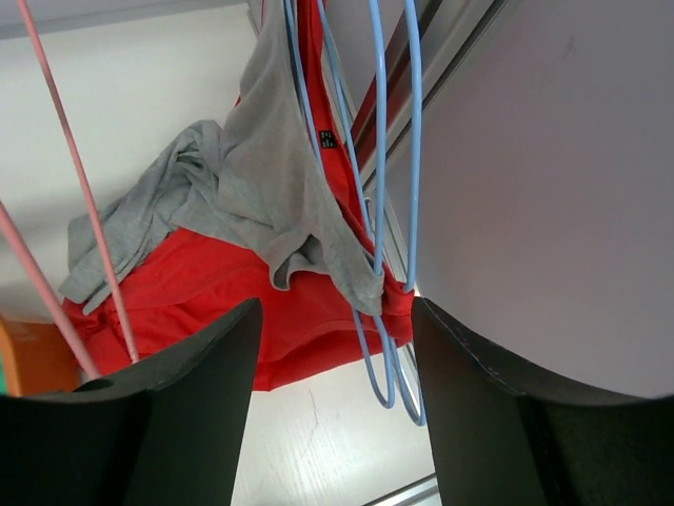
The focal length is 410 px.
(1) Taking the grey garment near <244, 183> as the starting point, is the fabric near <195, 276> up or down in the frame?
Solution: down
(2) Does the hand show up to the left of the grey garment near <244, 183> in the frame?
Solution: nope
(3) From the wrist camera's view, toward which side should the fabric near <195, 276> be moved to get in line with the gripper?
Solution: right
